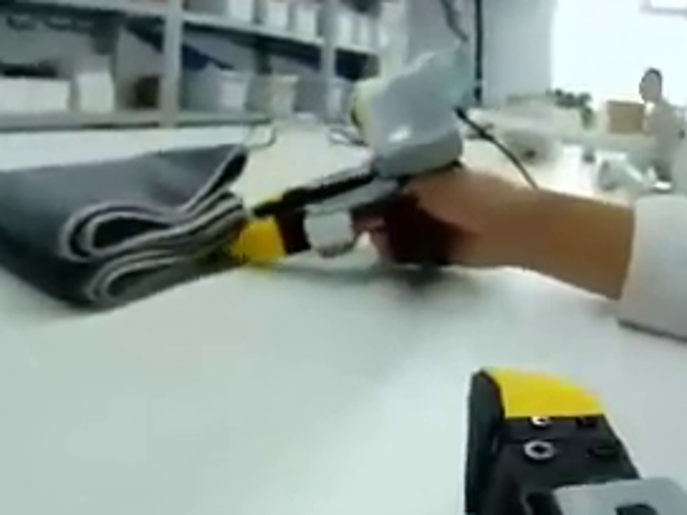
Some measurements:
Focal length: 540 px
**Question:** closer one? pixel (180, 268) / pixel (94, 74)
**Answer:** pixel (180, 268)

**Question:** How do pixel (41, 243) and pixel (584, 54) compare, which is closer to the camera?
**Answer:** pixel (41, 243)

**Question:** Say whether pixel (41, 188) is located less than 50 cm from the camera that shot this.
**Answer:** yes

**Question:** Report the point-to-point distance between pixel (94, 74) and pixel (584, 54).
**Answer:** 505.9 cm

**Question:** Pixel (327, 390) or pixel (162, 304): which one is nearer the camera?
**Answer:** pixel (327, 390)

